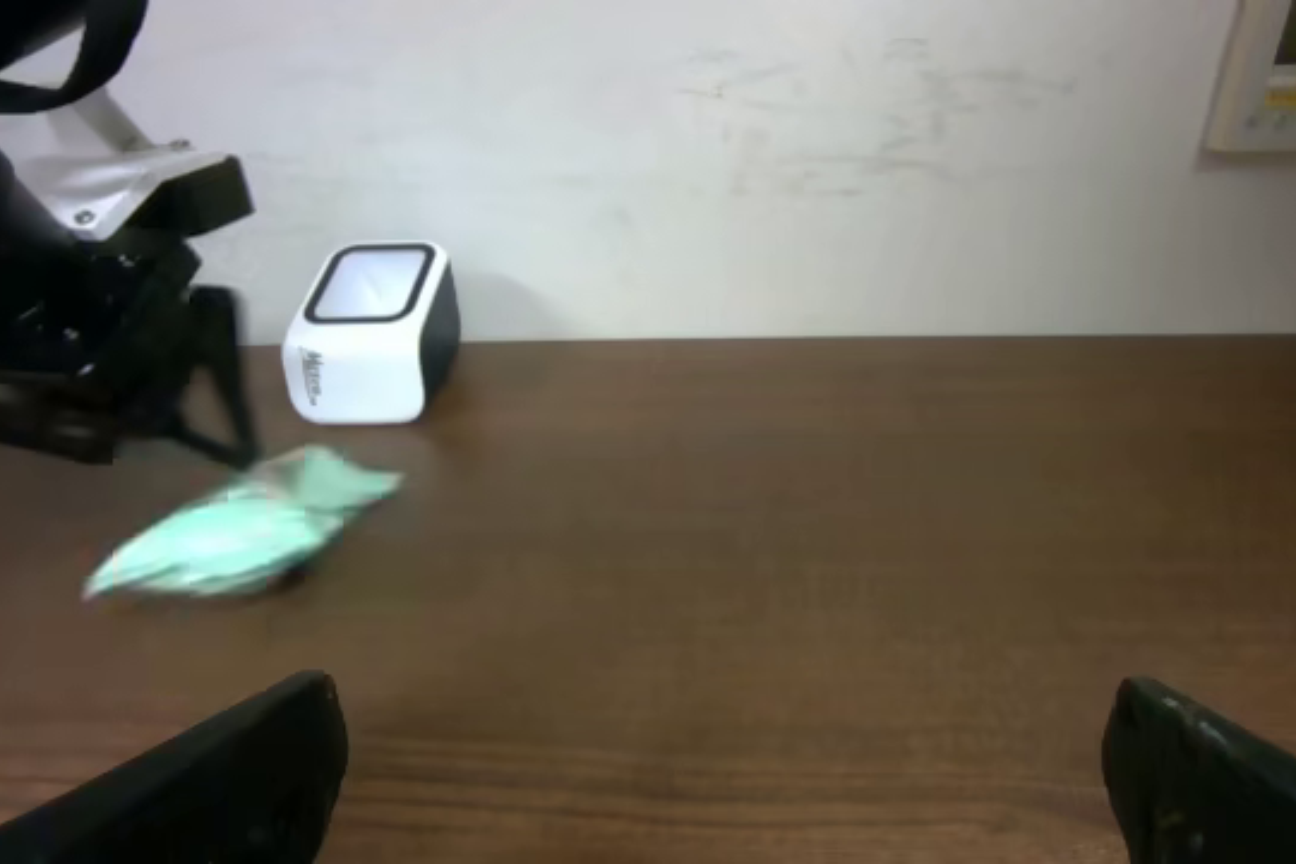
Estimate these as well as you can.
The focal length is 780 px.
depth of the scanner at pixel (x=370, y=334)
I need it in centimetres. It's about 49.6 centimetres away.
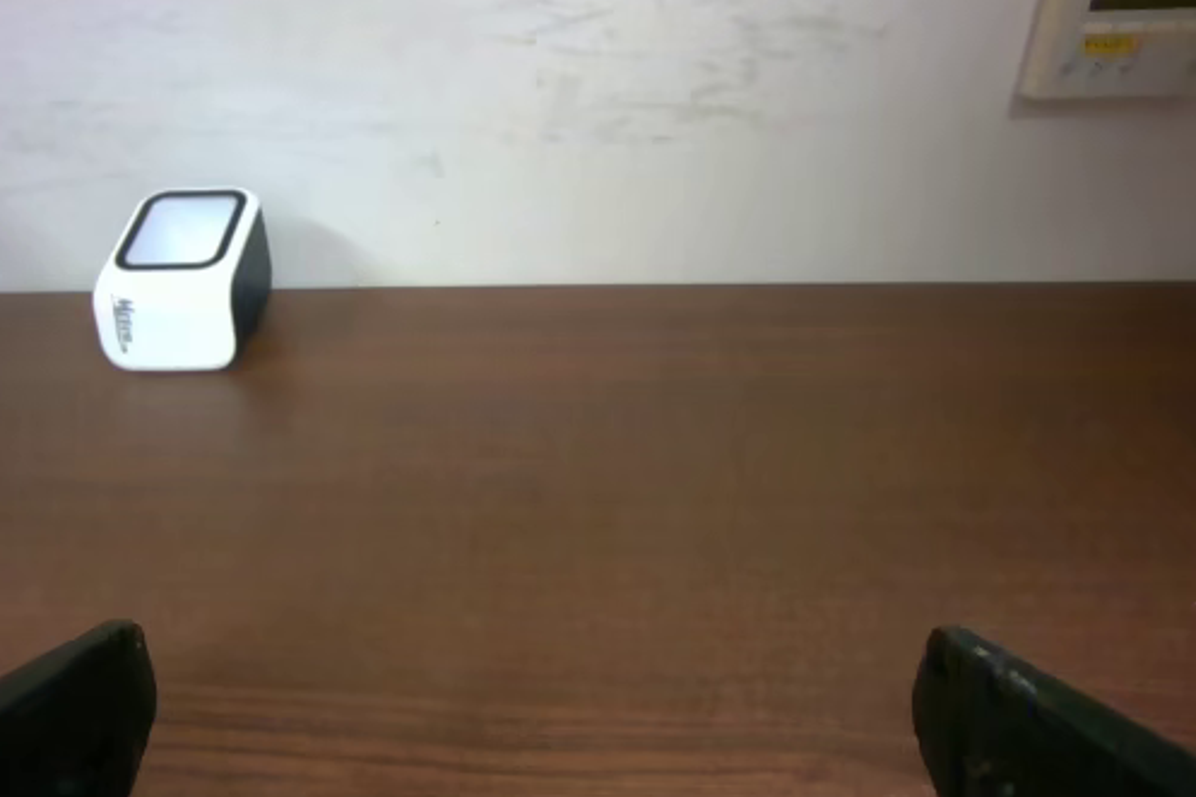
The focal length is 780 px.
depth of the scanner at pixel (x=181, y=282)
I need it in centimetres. It's about 49.6 centimetres away.
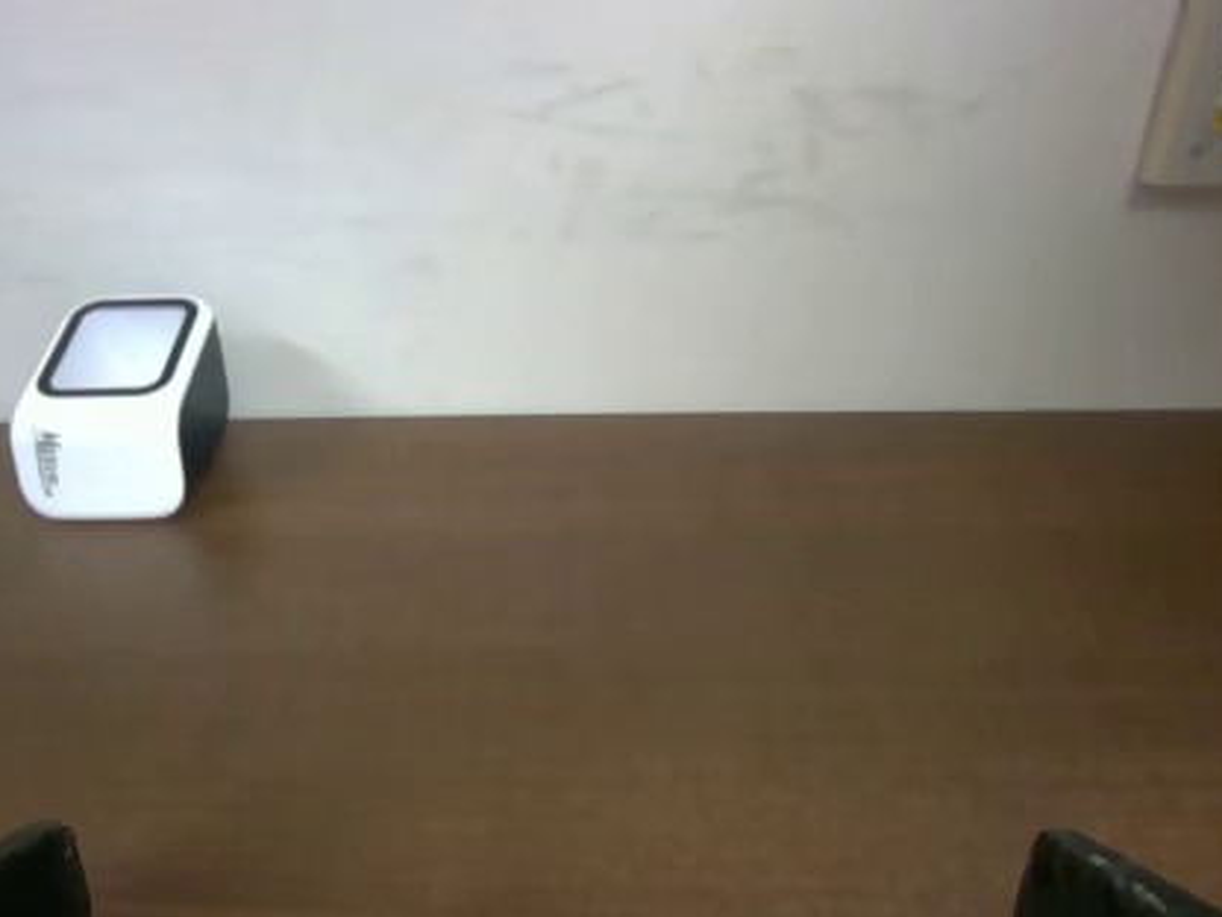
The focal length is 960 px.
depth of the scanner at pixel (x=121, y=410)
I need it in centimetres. It's about 49.6 centimetres away.
